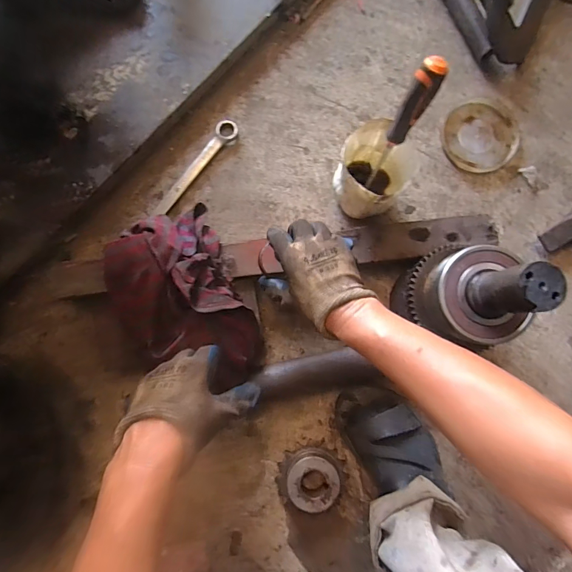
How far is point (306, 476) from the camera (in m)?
0.512
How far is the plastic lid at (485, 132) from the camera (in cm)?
59.7
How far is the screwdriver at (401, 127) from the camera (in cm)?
45.9
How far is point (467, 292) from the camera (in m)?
0.351
